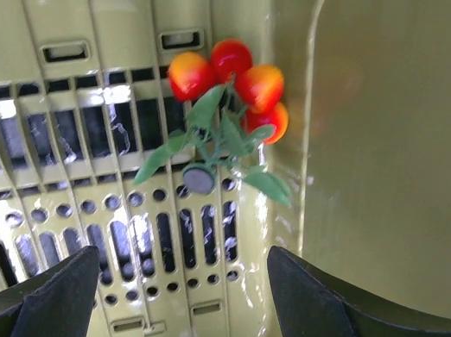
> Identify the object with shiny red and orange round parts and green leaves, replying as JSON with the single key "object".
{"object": "tomato sprig"}
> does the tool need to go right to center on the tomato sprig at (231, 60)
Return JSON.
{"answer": true}
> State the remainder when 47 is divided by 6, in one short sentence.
The remainder is 5.
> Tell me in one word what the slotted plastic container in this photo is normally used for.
Storage
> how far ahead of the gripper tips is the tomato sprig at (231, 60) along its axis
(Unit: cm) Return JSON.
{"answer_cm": 9.6}
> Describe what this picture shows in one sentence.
A sprig of small red and orange tomatoes with green leaves lies in a beige plastic crate with slots and holes, with two dark gripper fingers at the bottom of the view.
